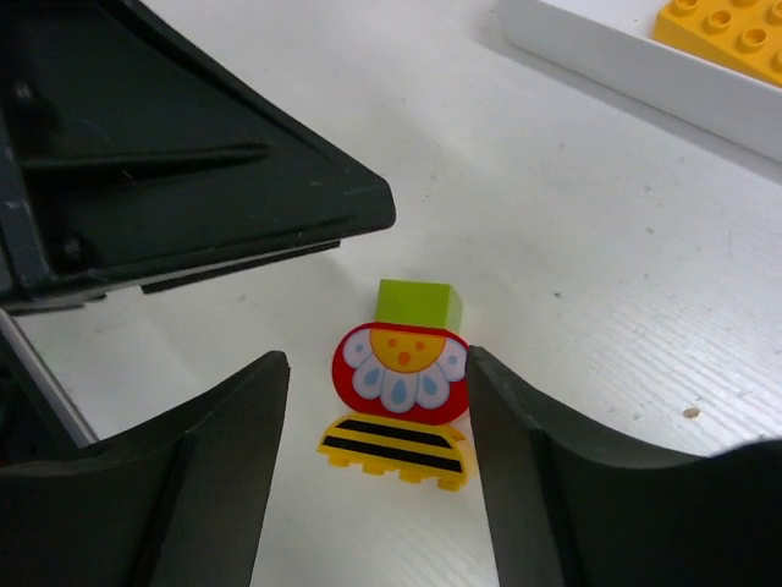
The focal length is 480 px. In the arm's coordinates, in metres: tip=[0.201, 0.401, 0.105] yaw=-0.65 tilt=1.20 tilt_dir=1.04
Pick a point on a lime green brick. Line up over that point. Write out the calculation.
Lime green brick: at (406, 302)
Where the gripper would land: (417, 380)
Error right in the image ≈ -0.004 m
Error up in the image ≈ 0.033 m
Image right, in the arm's axes = (cos(yaw), sin(yaw)) = (cos(-0.65), sin(-0.65)) = (0.796, -0.605)
Image up, in the arm's axes = (-sin(yaw), cos(yaw)) = (0.605, 0.796)
Move = error right × image right + error up × image up = -0.004 × (0.796, -0.605) + 0.033 × (0.605, 0.796) = (0.017, 0.029) m
Target = tip + move = (0.201, 0.401) + (0.017, 0.029) = (0.218, 0.430) m
Distance to move = √(0.017² + 0.029²) = 0.034 m
Lined up to begin with (within 0.02 m)? 0.034 ≥ 0.02, so no
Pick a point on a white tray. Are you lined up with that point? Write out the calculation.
White tray: at (599, 39)
Where the gripper would land: (417, 380)
Error right in the image ≈ 0.086 m
Error up in the image ≈ 0.142 m
Image right, in the arm's axes = (cos(yaw), sin(yaw)) = (cos(-0.65), sin(-0.65)) = (0.796, -0.605)
Image up, in the arm's axes = (-sin(yaw), cos(yaw)) = (0.605, 0.796)
Move = error right × image right + error up × image up = 0.086 × (0.796, -0.605) + 0.142 × (0.605, 0.796) = (0.154, 0.061) m
Target = tip + move = (0.201, 0.401) + (0.154, 0.061) = (0.355, 0.462) m
Distance to move = √(0.154² + 0.061²) = 0.166 m
Lined up (within 0.02 m)? 0.166 ≥ 0.02, so no
